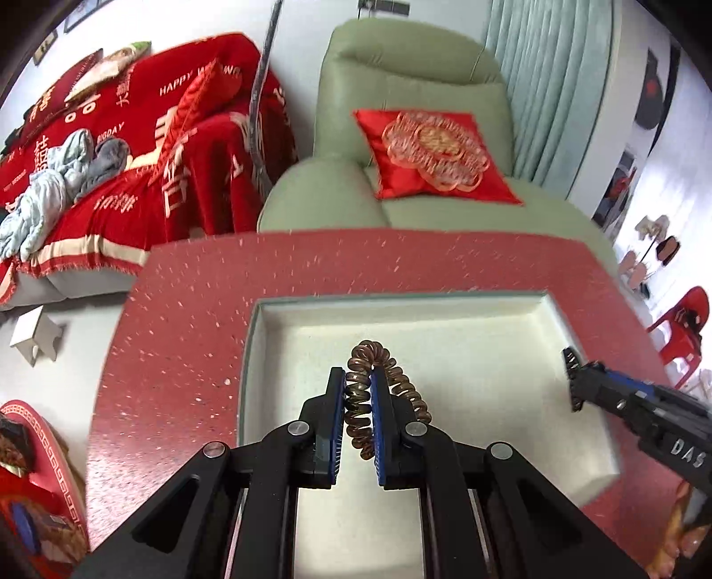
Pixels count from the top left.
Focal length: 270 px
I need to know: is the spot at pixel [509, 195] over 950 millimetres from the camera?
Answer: Nope.
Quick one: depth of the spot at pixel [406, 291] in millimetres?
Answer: 282
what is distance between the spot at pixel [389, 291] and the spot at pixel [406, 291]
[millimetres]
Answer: 19
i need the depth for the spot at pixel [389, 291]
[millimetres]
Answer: 280
